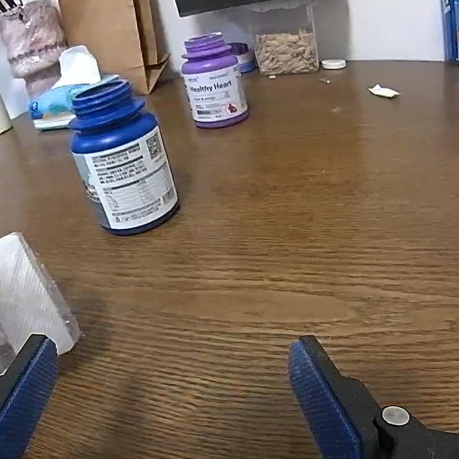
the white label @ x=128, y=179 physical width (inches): 2.3
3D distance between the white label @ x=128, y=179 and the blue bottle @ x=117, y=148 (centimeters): 2.2
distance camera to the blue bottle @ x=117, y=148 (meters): 0.235
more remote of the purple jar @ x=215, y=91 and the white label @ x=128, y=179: purple jar
